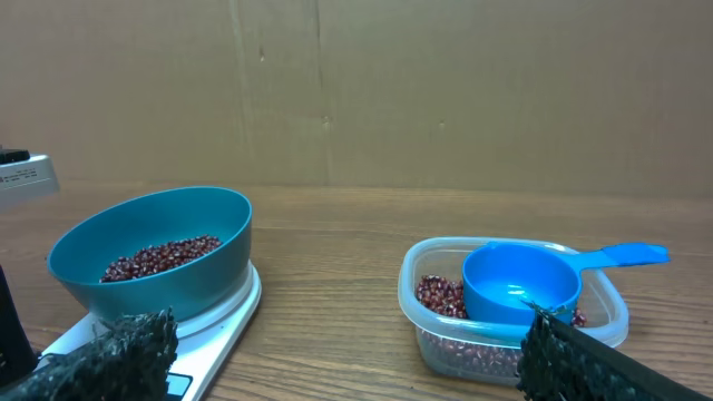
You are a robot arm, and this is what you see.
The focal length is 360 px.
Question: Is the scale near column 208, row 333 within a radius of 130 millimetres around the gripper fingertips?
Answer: no

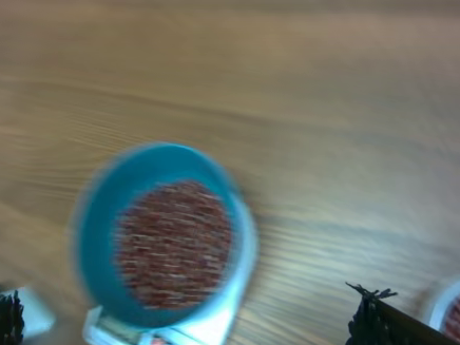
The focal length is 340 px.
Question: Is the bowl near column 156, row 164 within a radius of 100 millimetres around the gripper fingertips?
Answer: no

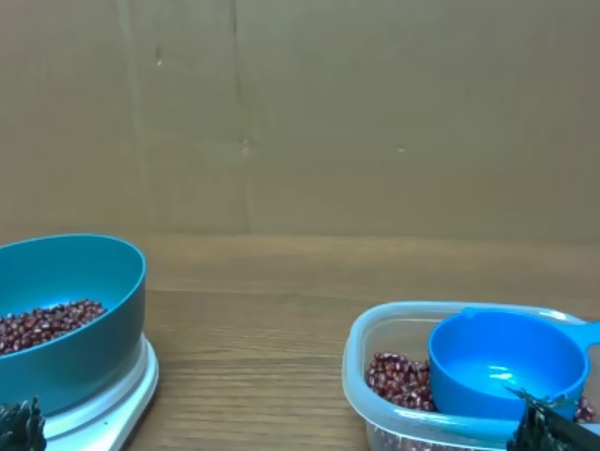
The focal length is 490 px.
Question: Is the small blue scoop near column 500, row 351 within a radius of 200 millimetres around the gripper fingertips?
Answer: no

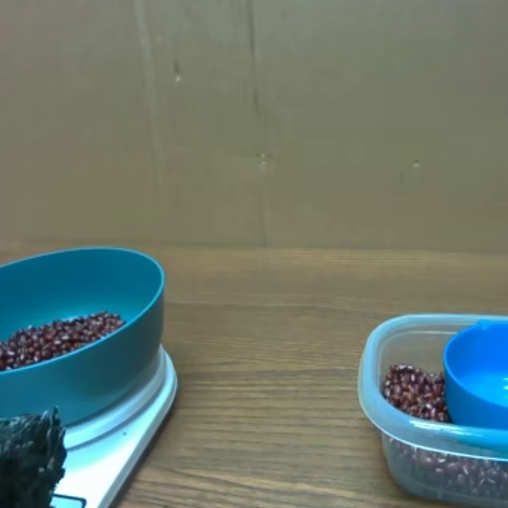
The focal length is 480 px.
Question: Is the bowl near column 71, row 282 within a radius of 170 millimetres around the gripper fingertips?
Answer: no

